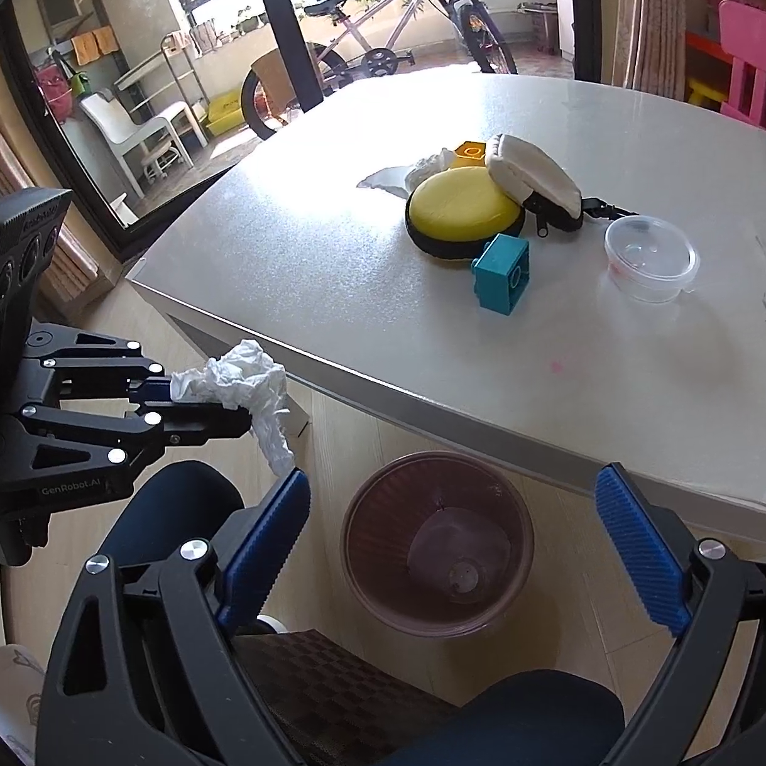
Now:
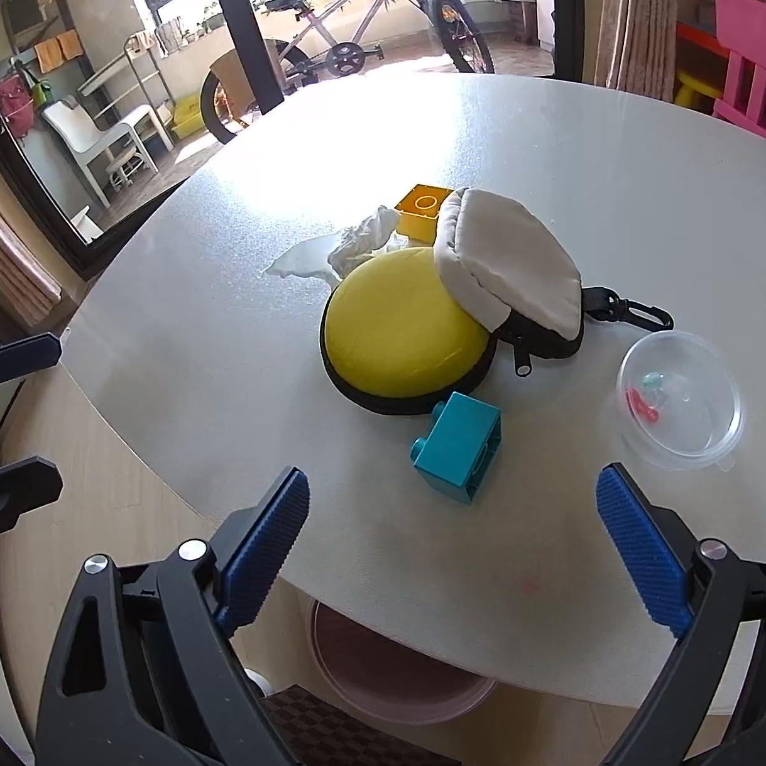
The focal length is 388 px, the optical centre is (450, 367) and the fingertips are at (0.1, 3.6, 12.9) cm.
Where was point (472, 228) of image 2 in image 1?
[509, 149]
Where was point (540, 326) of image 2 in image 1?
[552, 203]
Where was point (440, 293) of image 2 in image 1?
[488, 183]
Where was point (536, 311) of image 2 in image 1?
[550, 194]
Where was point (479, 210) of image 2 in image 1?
[512, 143]
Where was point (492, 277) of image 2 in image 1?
[522, 172]
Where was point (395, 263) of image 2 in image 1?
[459, 172]
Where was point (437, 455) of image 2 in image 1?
[488, 262]
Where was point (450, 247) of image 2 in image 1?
[496, 155]
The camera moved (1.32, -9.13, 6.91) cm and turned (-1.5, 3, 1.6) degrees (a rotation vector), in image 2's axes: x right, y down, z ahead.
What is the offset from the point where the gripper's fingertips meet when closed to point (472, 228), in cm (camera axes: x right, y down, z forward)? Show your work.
Match in image 1: (509, 149)
Lens distortion: too large to triangulate
Estimated depth ≈ 15.1 cm
Right of the camera ≈ 0.9 cm
Down from the camera ≈ -5.7 cm
From the fingertips = (right, down, depth) − fingertips = (0.9, -5.7, 15.1) − (0.1, 3.6, 12.9) = (0.8, -9.3, 2.2) cm
Between the fingers? no
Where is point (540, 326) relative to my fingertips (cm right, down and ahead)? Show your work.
Match in image 1: (552, 203)
Lens distortion: too large to triangulate
Estimated depth ≈ 14.6 cm
Right of the camera = (x − centre x) × depth / focal length = (540 − 450) × 14.6 / 388 = 3.4 cm
Down from the camera = (y − centre y) × depth / focal length = (326 − 367) × 14.6 / 388 = -1.5 cm
From the fingertips = (right, down, depth) − fingertips = (3.4, -1.5, 14.6) − (0.1, 3.6, 12.9) = (3.3, -5.1, 1.7) cm
Between the fingers? no
